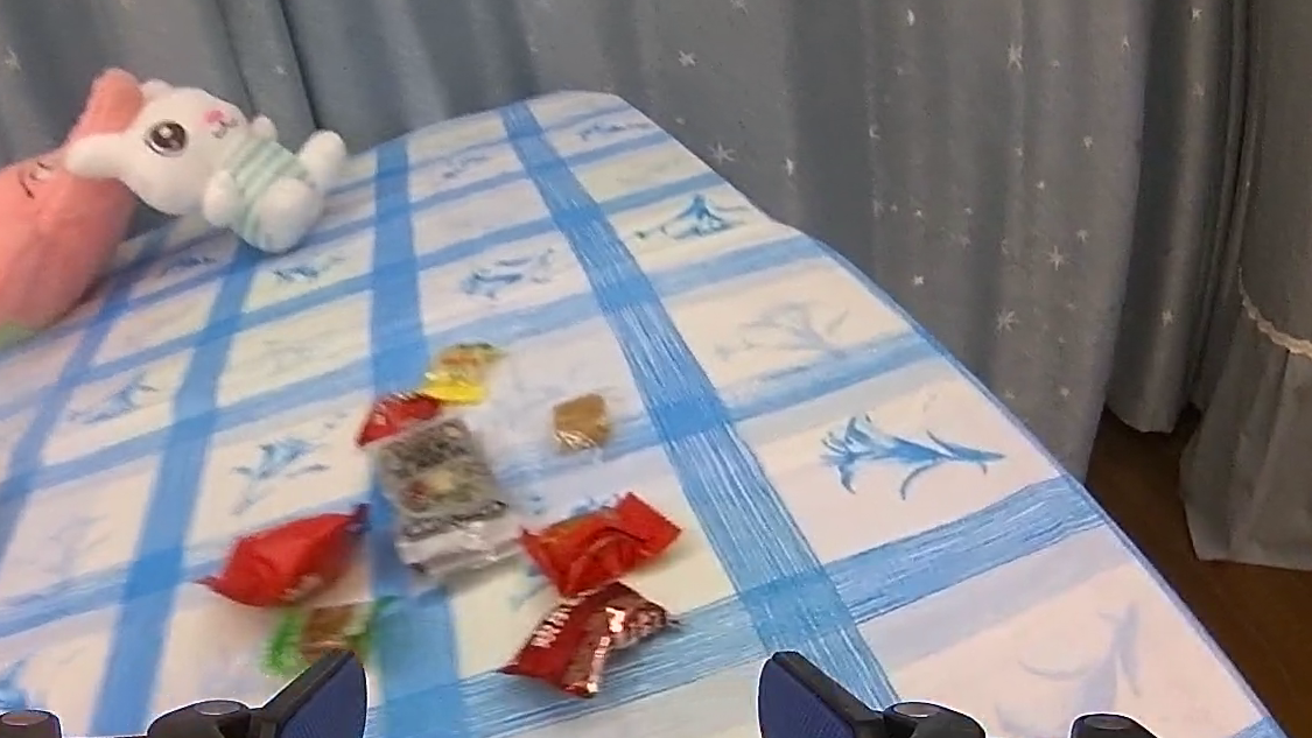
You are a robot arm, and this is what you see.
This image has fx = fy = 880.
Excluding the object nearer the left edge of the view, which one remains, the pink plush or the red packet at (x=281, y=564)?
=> the red packet
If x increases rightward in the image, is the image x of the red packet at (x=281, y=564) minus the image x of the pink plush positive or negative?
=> positive
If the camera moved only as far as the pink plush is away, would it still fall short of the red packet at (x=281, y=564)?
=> no
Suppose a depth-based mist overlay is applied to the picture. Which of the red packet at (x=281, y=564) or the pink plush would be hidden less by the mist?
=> the red packet
